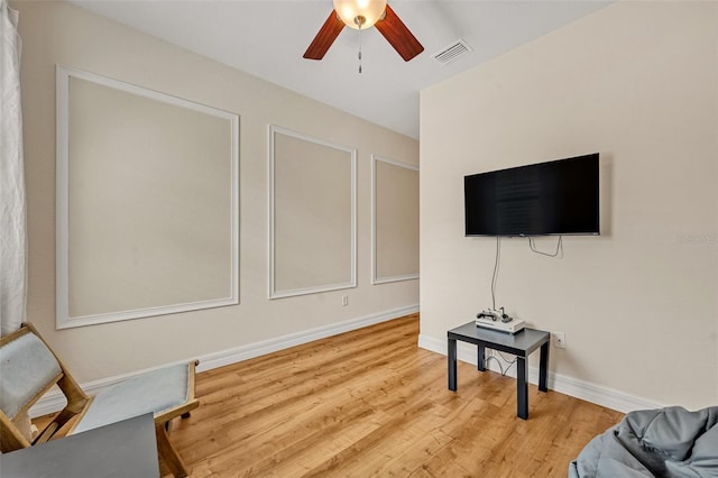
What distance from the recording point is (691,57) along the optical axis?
75.0 inches

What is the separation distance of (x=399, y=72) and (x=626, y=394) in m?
3.18

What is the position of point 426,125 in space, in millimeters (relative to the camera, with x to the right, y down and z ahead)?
(718, -1204, 3301)

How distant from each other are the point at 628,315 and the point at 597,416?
2.30ft

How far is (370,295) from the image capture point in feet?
14.1

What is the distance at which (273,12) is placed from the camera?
228 centimetres

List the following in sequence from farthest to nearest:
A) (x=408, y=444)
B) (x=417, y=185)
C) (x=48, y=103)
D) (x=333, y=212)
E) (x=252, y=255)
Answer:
(x=417, y=185) > (x=333, y=212) > (x=252, y=255) > (x=48, y=103) > (x=408, y=444)

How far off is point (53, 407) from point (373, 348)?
2548mm

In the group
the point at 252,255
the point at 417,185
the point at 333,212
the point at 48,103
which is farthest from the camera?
the point at 417,185

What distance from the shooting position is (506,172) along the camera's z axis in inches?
103

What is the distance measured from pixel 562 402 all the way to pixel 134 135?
3812 millimetres

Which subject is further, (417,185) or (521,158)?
(417,185)

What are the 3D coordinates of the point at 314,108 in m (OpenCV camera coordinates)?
(-0.52, -1.54, 3.67)

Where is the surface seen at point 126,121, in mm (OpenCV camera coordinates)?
(-1817, -915, 2436)

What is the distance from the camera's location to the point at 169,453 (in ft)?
4.95

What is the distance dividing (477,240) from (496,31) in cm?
170

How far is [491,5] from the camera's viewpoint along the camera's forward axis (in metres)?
2.19

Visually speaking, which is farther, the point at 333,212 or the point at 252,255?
the point at 333,212

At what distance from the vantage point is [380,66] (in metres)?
2.98

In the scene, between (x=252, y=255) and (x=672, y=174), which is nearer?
(x=672, y=174)

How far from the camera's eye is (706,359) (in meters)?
1.86

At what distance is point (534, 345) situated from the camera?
218cm

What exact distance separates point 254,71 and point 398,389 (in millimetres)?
3201
